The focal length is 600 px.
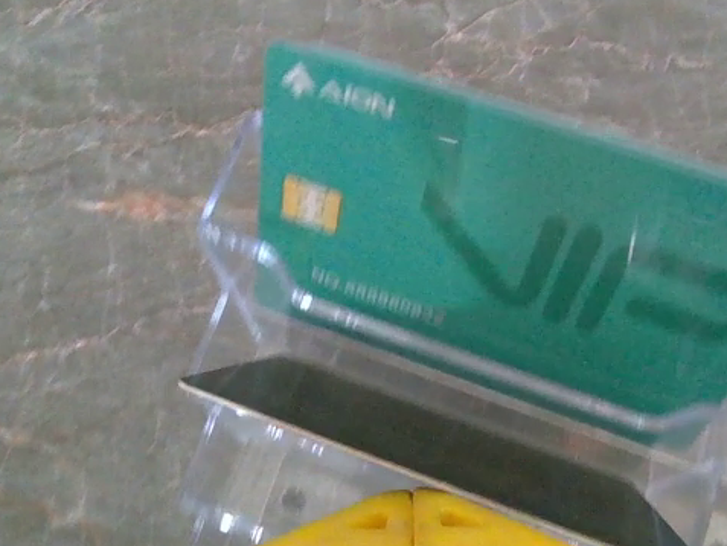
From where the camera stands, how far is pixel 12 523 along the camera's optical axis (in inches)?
7.32

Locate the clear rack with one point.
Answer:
[223, 263]

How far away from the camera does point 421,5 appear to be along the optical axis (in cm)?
22.9

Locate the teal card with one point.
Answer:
(563, 285)

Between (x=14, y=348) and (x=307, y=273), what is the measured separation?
136mm

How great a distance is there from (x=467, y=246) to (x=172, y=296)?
0.429ft

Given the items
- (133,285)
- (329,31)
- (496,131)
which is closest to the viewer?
(496,131)

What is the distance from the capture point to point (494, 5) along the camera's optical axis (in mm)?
226

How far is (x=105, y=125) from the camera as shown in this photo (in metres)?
0.225

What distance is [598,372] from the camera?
0.343 ft

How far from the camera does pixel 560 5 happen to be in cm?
22.3

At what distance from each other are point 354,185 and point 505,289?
0.031 meters

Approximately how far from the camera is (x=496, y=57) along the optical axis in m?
0.219

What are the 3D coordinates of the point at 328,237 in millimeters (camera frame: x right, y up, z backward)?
(-6, 6, -110)

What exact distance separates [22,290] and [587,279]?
189 millimetres

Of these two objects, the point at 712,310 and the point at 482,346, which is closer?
the point at 712,310

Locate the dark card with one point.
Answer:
[425, 446]

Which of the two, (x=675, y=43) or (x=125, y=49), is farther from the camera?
(x=125, y=49)

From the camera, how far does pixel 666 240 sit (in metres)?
0.087

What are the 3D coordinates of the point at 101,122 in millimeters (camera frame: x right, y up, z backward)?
(-94, 54, -226)
